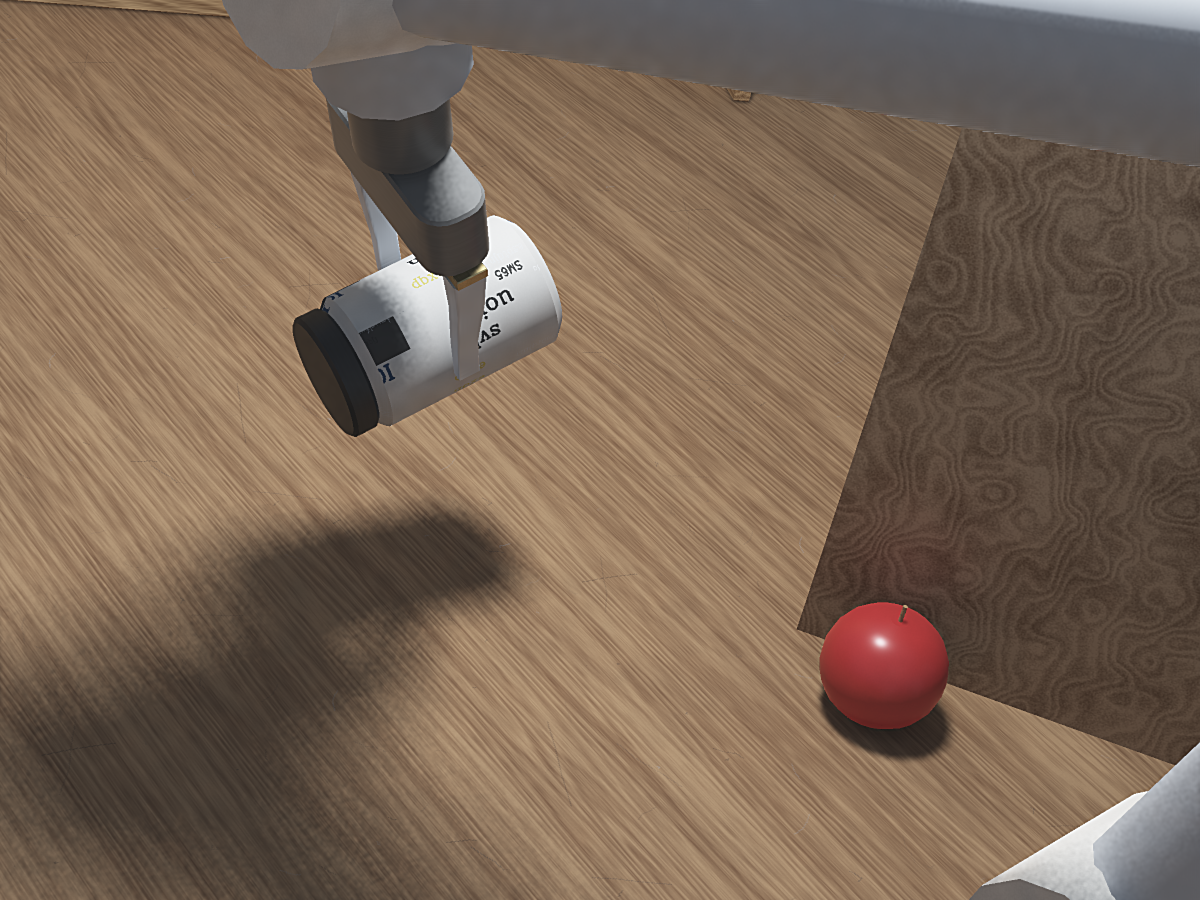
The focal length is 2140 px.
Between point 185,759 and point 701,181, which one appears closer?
point 185,759

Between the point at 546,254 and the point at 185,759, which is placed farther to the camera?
the point at 546,254

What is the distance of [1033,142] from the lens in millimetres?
1041

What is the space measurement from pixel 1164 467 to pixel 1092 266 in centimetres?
11.9

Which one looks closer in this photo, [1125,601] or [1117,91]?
[1117,91]

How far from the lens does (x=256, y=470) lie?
125.1 cm

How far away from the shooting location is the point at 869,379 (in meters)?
1.474

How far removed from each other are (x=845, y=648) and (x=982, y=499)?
109 millimetres

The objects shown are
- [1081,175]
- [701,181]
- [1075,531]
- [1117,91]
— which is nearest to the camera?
[1117,91]

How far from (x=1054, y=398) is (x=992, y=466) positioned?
2.13 inches

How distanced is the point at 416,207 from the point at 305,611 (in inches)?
11.28

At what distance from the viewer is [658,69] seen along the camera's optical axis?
787mm

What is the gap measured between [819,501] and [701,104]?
0.546 metres

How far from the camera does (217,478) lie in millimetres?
1237

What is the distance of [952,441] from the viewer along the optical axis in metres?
1.138

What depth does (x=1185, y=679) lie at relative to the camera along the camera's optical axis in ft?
3.835

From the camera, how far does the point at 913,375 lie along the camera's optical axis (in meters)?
1.125

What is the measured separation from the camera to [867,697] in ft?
3.734

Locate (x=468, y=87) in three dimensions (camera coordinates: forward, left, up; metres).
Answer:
(1.719, 0.106, 0.291)

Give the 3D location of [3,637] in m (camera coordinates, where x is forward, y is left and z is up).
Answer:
(1.094, 0.305, -0.096)

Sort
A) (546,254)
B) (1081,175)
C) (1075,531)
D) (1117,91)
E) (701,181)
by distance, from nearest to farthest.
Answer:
1. (1117,91)
2. (1081,175)
3. (1075,531)
4. (546,254)
5. (701,181)

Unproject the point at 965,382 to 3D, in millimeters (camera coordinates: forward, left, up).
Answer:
(1118, -191, 35)

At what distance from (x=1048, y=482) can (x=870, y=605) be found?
0.117m
